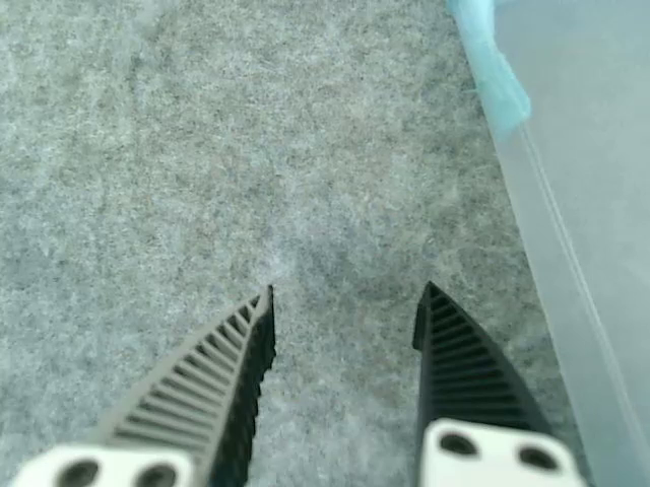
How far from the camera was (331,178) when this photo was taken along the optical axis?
0.164m

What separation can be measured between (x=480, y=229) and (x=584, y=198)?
0.037 metres

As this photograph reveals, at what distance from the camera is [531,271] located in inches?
6.19

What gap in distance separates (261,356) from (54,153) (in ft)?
0.387

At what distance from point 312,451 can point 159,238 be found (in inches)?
3.56

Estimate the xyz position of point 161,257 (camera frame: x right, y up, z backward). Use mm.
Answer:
(-58, -5, -163)

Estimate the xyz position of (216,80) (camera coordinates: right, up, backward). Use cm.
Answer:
(-4.0, 6.0, -17.0)

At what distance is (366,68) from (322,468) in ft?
0.461

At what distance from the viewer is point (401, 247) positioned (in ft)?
0.525

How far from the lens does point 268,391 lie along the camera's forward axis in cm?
15.7

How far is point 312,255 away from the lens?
0.161 m

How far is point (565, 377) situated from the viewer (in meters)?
0.153

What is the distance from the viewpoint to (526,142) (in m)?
0.162

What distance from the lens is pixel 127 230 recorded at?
0.541 ft

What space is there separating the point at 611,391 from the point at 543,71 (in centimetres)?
11.2

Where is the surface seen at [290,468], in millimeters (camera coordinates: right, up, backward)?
(-11, -75, -154)

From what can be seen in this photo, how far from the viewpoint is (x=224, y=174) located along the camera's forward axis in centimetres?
16.5

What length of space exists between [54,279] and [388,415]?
0.415 ft
